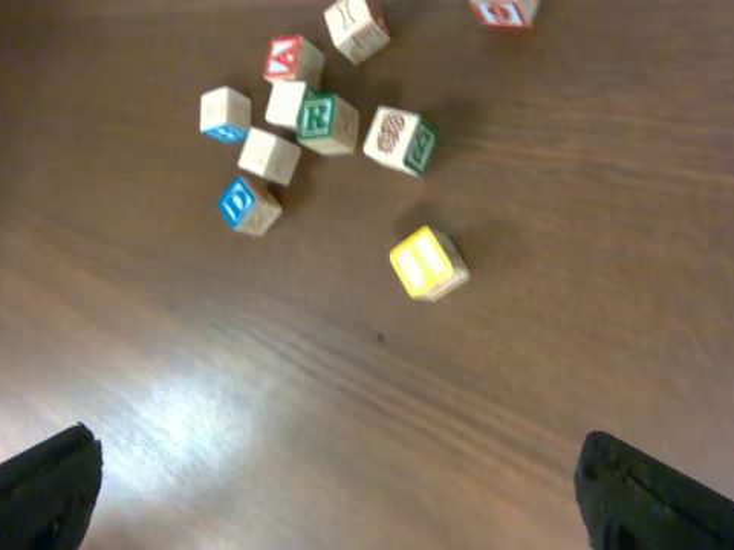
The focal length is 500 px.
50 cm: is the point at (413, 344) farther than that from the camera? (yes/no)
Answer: no
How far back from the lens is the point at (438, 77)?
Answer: 33.1 cm
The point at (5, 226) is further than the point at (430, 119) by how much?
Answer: 28.2 cm
